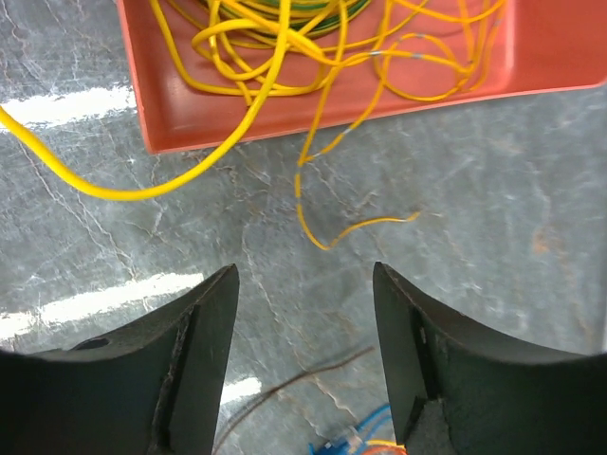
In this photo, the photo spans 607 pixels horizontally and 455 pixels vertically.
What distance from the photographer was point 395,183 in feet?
0.687

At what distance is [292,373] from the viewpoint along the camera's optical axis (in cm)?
22.1

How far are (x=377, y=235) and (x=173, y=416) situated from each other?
0.515 feet

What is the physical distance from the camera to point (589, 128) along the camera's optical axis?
0.791ft

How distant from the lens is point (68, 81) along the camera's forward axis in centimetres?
15.3

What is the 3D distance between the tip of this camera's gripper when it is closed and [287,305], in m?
0.065

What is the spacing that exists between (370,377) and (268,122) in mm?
170

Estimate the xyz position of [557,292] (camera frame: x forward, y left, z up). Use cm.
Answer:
(27.2, -18.3, -4.7)

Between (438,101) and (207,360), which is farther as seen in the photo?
(438,101)

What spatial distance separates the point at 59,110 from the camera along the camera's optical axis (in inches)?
6.08

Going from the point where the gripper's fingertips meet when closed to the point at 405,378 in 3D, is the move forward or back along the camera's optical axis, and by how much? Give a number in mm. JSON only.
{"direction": "back", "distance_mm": 49}

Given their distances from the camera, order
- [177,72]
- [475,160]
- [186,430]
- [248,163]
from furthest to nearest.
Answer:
[475,160] → [248,163] → [177,72] → [186,430]

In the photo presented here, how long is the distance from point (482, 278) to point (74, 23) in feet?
0.852

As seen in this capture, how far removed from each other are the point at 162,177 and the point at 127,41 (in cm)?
8.2

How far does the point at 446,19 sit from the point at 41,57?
18.1 cm

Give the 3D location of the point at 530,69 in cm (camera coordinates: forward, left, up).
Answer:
(19.9, -12.0, 8.6)

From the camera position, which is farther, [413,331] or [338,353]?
[338,353]

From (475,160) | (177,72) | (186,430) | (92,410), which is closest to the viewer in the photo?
(92,410)

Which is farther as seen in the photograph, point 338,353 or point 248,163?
point 338,353

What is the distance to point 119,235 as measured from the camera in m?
0.174

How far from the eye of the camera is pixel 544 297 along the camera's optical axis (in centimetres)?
26.9

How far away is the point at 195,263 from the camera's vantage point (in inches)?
7.38

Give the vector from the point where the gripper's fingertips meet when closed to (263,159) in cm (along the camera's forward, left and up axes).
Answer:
(3.5, 2.1, 5.3)

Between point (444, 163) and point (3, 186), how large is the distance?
217 millimetres

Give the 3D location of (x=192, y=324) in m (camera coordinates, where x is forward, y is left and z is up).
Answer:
(0.090, 0.028, -0.023)

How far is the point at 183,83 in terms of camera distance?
163 mm

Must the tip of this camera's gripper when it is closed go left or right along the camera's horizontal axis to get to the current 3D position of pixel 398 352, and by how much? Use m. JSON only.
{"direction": "right", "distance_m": 0.027}
